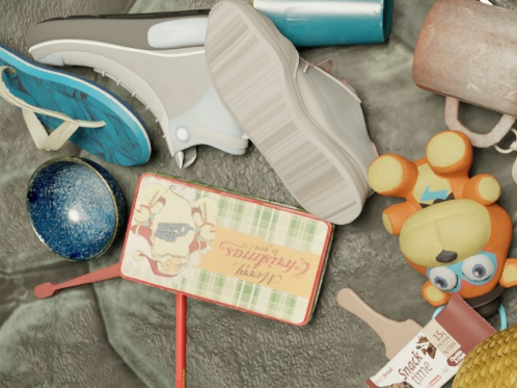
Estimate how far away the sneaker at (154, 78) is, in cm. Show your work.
Edges: (30, 29), (244, 153)
True span across the view ≈ 25.7 cm
Span in pixels = √((244 - 30)² + (153 - 29)²) = 247 px
Focal length ≈ 950 px
Depth = focal length · true span / span in pixels = 950 · 25.7 / 247 = 98.8 cm
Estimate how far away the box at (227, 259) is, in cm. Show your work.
Edges: (128, 222), (322, 275)
True span across the view ≈ 20.3 cm
Span in pixels = √((322 - 128)² + (275 - 222)²) = 201 px
Depth = focal length · true span / span in pixels = 950 · 20.3 / 201 = 95.9 cm
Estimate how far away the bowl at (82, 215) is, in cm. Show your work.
Edges: (77, 157), (77, 261)
True span across the view ≈ 11.3 cm
Span in pixels = 261 - 157 = 104 px
Depth = focal length · true span / span in pixels = 950 · 11.3 / 104 = 103.2 cm
